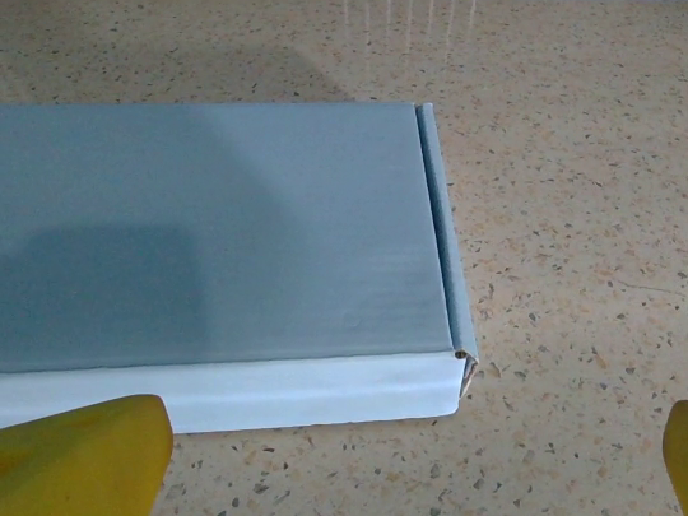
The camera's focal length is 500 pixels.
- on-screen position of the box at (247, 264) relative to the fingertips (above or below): above
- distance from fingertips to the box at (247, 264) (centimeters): 9.3
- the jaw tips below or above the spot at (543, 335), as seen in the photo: below
